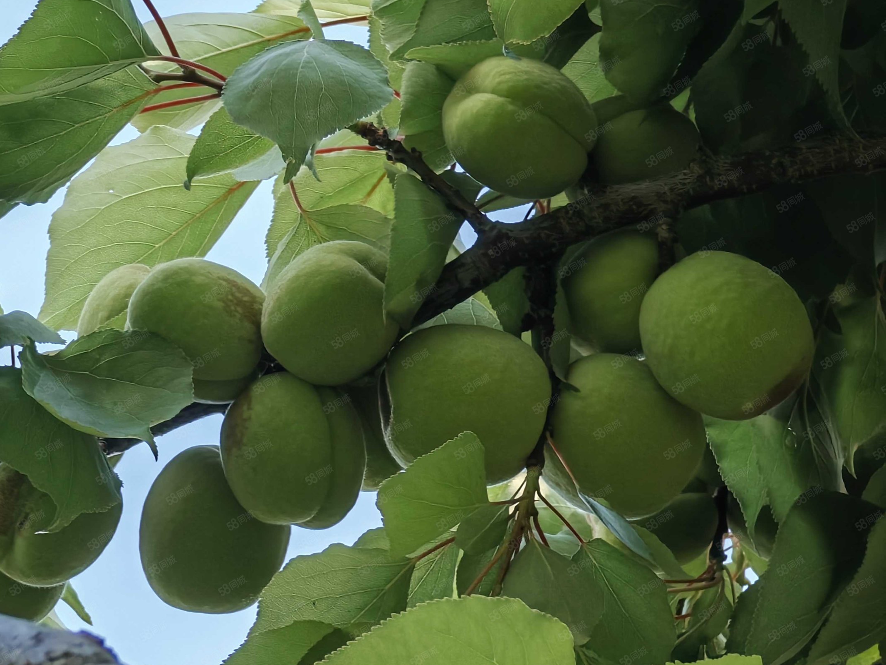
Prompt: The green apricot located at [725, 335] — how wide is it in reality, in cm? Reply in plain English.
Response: A grasp on the green apricot located at [725, 335] requires a jaw opening of about 4.0 cm.

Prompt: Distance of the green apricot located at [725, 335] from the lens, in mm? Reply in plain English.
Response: Measured from the camera, the green apricot located at [725, 335] is 423 mm away.

